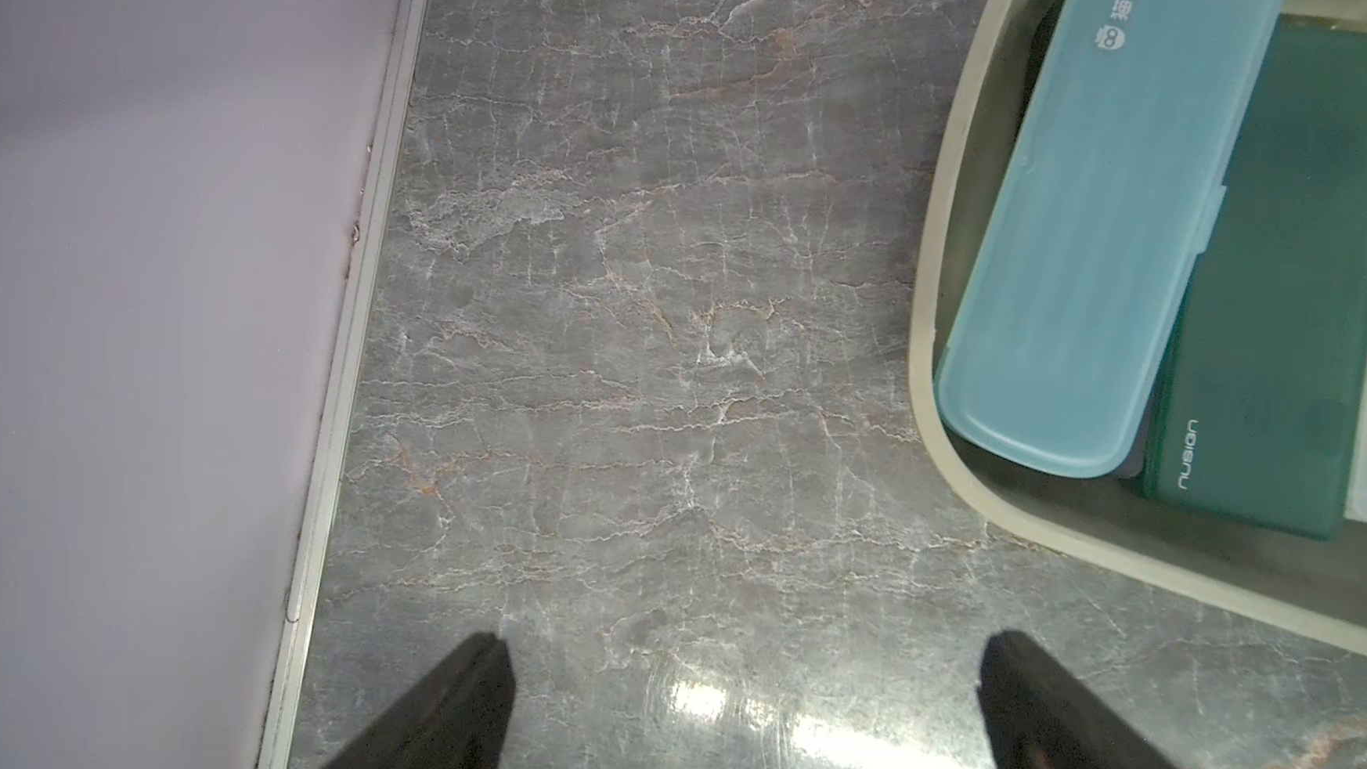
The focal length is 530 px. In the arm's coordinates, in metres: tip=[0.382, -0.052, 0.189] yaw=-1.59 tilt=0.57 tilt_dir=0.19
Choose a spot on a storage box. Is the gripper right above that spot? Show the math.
Storage box: at (926, 287)
Spot straight below the gripper: (779, 499)
Offset right in the picture ~ 0.060 m
Offset up in the picture ~ 0.087 m
Picture right, in the arm's axes = (cos(yaw), sin(yaw)) = (cos(-1.59), sin(-1.59)) = (-0.019, -1.000)
Picture up, in the arm's axes = (-sin(yaw), cos(yaw)) = (1.000, -0.019)
Move = offset right * picture right + offset up * picture up = 0.060 * (-0.019, -1.000) + 0.087 * (1.000, -0.019) = (0.086, -0.062) m
New position = tip + move = (0.382, -0.052) + (0.086, -0.062) = (0.468, -0.114) m
Distance to move = sqrt(0.086**2 + (-0.062)**2) = 0.106 m
Lined up (within 0.02 m)? 0.106 >= 0.02, so no
